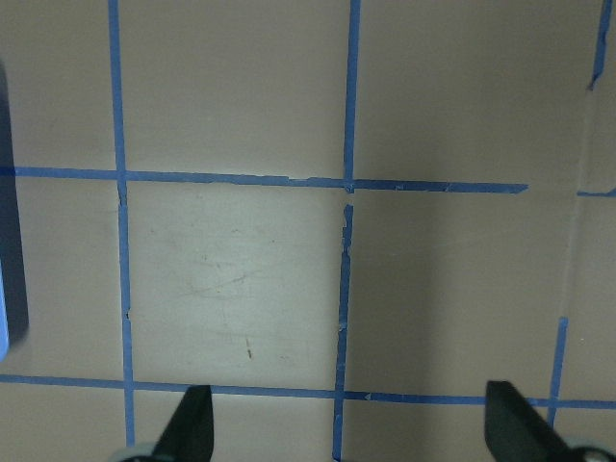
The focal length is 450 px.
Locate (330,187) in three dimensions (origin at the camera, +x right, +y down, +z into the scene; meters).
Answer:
(0.021, -0.048, 0.468)

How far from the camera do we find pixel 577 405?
0.501m

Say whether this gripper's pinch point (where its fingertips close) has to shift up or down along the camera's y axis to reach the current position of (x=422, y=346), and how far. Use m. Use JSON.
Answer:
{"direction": "down", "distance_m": 0.068}

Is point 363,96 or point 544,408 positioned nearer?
point 363,96

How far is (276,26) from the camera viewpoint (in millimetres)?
443

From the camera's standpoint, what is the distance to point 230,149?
464 millimetres

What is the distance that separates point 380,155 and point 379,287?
0.141 m

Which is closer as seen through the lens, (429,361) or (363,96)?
(363,96)

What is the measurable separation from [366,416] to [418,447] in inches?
2.82

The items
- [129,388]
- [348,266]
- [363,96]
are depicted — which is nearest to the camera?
[363,96]

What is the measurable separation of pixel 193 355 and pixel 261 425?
113mm

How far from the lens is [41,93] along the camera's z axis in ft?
1.509

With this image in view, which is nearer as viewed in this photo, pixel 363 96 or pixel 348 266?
pixel 363 96

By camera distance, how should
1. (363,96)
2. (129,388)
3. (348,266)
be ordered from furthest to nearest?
1. (129,388)
2. (348,266)
3. (363,96)

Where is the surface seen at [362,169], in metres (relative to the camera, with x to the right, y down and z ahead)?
(0.054, -0.066, 0.464)

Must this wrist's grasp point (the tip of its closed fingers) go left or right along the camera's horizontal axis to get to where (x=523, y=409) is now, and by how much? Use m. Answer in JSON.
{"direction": "right", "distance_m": 0.046}

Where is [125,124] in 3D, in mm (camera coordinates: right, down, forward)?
(-192, -112, 463)

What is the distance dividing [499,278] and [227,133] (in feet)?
1.071

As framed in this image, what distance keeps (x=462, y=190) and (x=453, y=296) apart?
116 millimetres

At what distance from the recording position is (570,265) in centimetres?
47.5

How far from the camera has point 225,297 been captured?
0.491 metres

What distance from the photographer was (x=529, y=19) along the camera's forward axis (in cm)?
43.6

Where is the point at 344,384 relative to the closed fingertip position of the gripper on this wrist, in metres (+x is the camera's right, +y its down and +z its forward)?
(0.025, 0.114, 0.344)

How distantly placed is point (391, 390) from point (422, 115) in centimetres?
30.3

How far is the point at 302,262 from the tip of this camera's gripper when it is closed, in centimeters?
32.4

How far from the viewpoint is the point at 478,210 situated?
46.8 cm

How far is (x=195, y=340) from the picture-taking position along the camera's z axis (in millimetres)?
500
